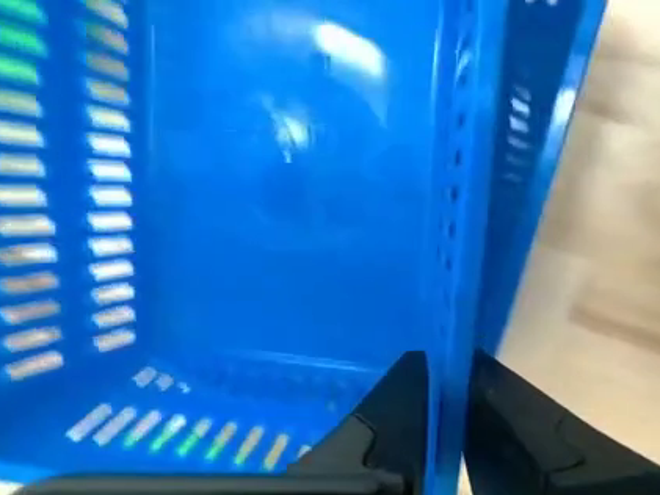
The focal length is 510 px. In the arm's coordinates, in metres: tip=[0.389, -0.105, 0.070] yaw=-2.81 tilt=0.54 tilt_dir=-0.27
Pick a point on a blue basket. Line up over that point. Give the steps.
Blue basket: pixel (204, 162)
Spot straight below the gripper: (517, 325)
Offset right in the image ≈ -0.094 m
Offset up in the image ≈ 0.055 m
Image right, in the arm's axes = (cos(yaw), sin(yaw)) = (cos(-2.81), sin(-2.81)) = (-0.946, -0.326)
Image up, in the arm's axes = (-sin(yaw), cos(yaw)) = (0.326, -0.946)
Move = offset right × image right + offset up × image up = -0.094 × (-0.946, -0.326) + 0.055 × (0.326, -0.946) = (0.107, -0.021) m
Target = tip + move = (0.389, -0.105) + (0.107, -0.021) = (0.496, -0.126) m
Length of the move = √(0.107² + (-0.021)²) = 0.109 m
Lined up to begin with (within 0.02 m)? 0.109 ≥ 0.02, so no
